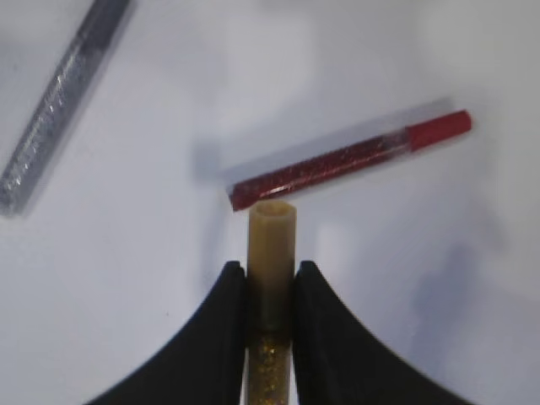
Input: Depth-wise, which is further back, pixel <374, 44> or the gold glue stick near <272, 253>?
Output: pixel <374, 44>
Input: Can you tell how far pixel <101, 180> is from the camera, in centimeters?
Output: 22.5 cm
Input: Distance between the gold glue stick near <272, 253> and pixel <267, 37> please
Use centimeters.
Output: 15.2 cm
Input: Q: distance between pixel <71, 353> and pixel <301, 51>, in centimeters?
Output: 20.7 cm
